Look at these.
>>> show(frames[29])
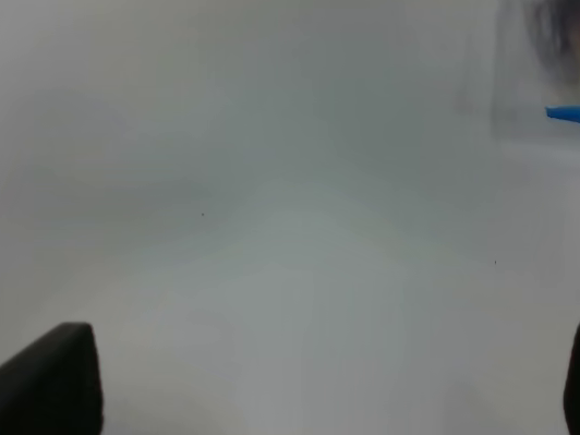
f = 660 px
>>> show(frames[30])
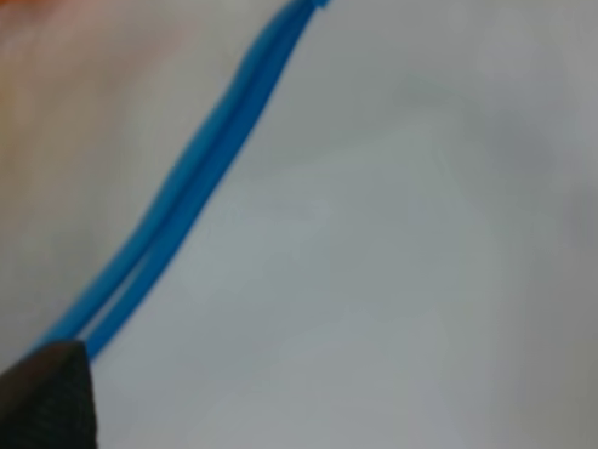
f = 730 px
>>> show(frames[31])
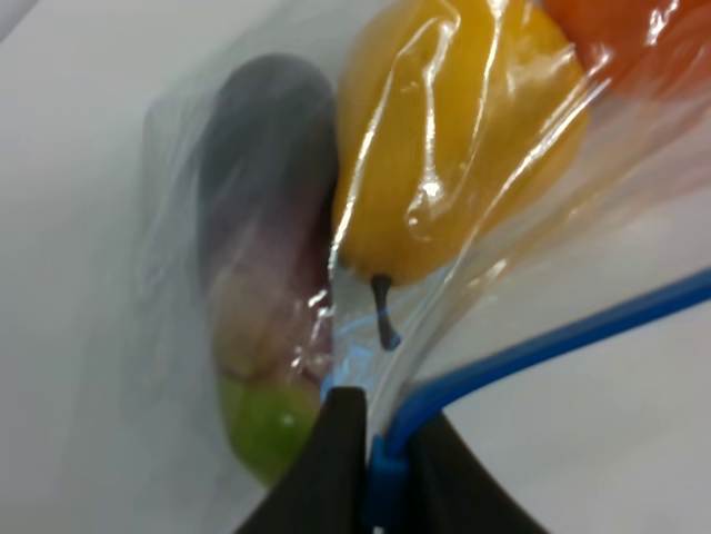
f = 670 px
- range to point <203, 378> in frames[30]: 263 mm.
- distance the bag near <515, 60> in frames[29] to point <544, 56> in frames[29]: 25 mm.
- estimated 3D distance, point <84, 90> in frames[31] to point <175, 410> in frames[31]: 145 mm.
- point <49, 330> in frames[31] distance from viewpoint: 246 mm.
